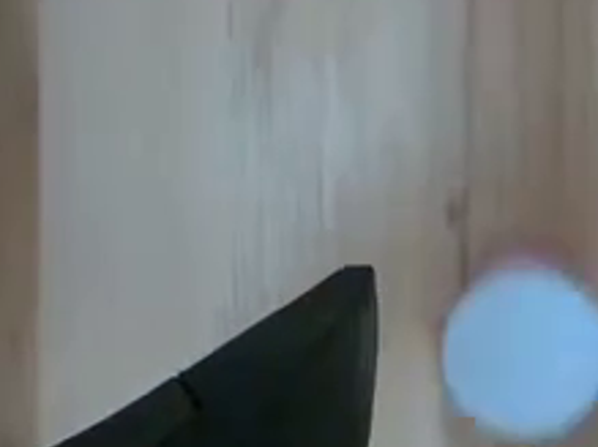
Depth-wise, the spot at pixel (187,404) or the white cap seen at (525,347): which comes first?
=> Pretty sure it's the spot at pixel (187,404).
I'm trying to tell which is farther from the camera, the spot at pixel (58,273) or the spot at pixel (542,6).
=> It would be the spot at pixel (58,273).
Looking at this photo, what's the depth of the spot at pixel (42,233)? (Unit: centimetres)
=> It's roughly 22.1 cm from the lens.
Which is at a greater distance from the camera, the spot at pixel (460,273) or the spot at pixel (301,355)?
=> The spot at pixel (460,273) is further away.
Depth reading at the spot at pixel (427,339)? (Unit: centimetres)
=> It's 20.2 cm away.
